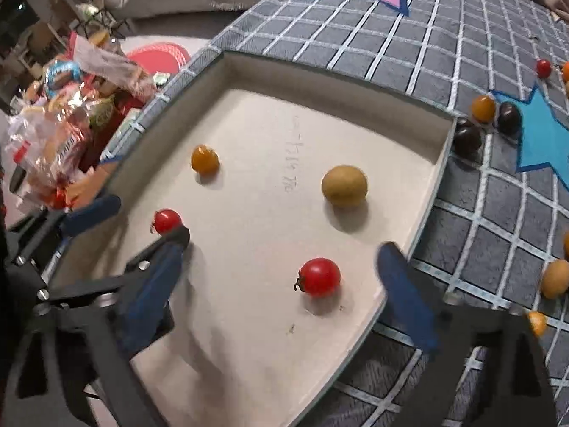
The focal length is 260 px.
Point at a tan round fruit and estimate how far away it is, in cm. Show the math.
Location: (345, 184)
Edges: (321, 185), (367, 185)
Size in pixels = 367 - 321 = 46 px
Real size ≈ 2.7 cm
Distance = focal length * real size / size in pixels = 260 * 2.7 / 46 = 15.3 cm
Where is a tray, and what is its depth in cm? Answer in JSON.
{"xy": [251, 353], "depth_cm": 12.9}
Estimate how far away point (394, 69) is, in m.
0.209
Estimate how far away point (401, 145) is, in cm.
17.0
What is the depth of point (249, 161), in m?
0.193
